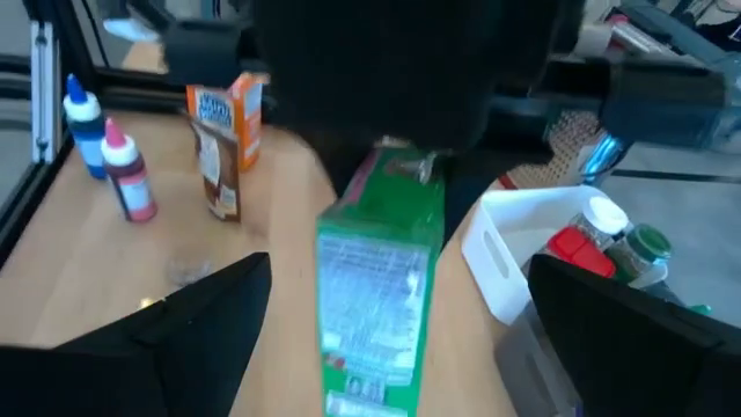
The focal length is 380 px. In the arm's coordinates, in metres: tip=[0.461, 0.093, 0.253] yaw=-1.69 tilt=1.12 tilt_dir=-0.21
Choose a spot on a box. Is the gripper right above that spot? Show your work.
Box: at (376, 294)
Going straight down, the gripper lands at: (404, 269)
Gap right in the image: about -0.003 m
Gap up in the image: about 0.004 m
Image right, in the arm's axes = (cos(yaw), sin(yaw)) = (cos(-1.69), sin(-1.69)) = (-0.119, -0.993)
Image up, in the arm's axes = (-sin(yaw), cos(yaw)) = (0.993, -0.119)
Move = gap right * image right + gap up * image up = -0.003 * (-0.119, -0.993) + 0.004 * (0.993, -0.119) = (0.004, 0.003) m
New position = tip + move = (0.461, 0.093) + (0.004, 0.003) = (0.465, 0.096) m
Length of the move = sqrt(0.004^2 + 0.003^2) = 0.005 m
Lined up (within 0.02 m)? 0.005 < 0.02, so yes
